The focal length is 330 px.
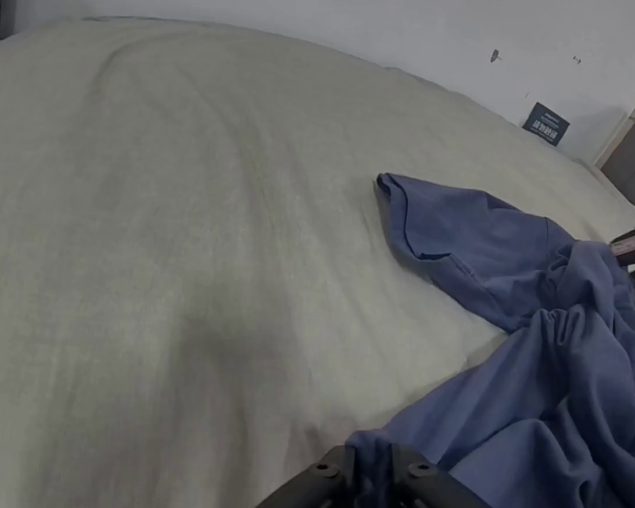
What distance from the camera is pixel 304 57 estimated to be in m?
0.582

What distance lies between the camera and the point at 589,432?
0.118m

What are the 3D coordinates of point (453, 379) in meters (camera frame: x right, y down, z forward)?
(0.067, 0.062, 0.146)

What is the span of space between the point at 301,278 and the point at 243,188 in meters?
0.082

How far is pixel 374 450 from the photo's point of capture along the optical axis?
9.7 cm

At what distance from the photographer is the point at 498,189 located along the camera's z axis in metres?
0.370

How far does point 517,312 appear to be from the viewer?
0.195 metres

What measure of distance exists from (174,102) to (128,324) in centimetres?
24.2

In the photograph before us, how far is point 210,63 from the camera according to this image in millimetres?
407

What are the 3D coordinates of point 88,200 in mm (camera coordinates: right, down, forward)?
(-141, -37, 174)

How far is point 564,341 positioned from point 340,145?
251 mm

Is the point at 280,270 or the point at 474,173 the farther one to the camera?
the point at 474,173

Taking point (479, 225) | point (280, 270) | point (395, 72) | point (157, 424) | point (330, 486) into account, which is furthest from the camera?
point (395, 72)

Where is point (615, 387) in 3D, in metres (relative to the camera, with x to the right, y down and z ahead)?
(0.173, 0.073, 0.127)

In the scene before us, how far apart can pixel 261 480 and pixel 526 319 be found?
0.191m

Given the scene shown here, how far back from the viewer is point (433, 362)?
159 millimetres

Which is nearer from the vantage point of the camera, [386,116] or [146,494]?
[146,494]

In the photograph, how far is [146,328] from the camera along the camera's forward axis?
132 mm

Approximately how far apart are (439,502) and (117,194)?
22.1 centimetres

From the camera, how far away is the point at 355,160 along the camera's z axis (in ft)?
0.962

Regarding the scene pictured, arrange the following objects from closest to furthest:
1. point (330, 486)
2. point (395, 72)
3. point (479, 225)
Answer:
point (330, 486), point (479, 225), point (395, 72)

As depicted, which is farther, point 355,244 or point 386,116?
point 386,116

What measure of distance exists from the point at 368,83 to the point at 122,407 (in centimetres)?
59.8
